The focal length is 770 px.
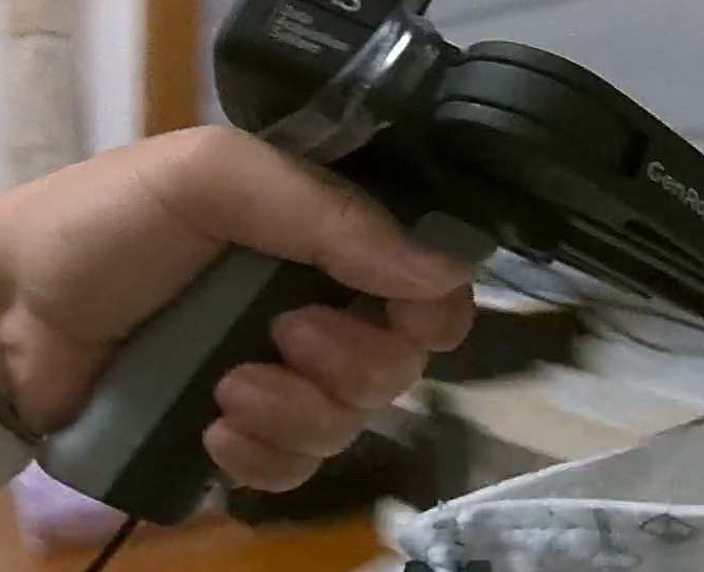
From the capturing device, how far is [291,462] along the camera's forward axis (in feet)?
0.66

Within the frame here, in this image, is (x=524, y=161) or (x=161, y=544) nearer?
(x=524, y=161)

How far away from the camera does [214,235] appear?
197 mm

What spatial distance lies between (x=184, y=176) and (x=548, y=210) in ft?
0.29

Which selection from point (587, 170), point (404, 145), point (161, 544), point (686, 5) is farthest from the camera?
point (161, 544)

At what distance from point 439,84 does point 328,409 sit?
8.5 cm

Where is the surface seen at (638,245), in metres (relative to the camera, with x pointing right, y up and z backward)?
(0.063, 0.010, -0.165)

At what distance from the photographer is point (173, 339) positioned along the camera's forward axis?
20.0cm

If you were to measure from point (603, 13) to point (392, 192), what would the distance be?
44.6 centimetres

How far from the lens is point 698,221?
15.4 cm

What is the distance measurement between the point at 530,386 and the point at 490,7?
0.34 meters

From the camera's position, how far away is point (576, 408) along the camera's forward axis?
491 millimetres

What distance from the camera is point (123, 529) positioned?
49.2cm

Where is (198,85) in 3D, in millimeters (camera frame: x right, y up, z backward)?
(-242, 314, -1182)

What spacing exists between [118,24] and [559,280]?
0.98 metres

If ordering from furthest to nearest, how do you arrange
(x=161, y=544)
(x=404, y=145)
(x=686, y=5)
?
(x=161, y=544), (x=686, y=5), (x=404, y=145)

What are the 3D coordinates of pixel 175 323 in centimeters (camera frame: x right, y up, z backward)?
(-4.6, -0.9, -20.1)

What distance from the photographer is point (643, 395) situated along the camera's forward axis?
1.660ft

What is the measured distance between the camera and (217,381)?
19.8cm

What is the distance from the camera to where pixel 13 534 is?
1.950ft

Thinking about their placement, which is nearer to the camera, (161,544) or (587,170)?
(587,170)

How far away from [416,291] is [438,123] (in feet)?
0.13
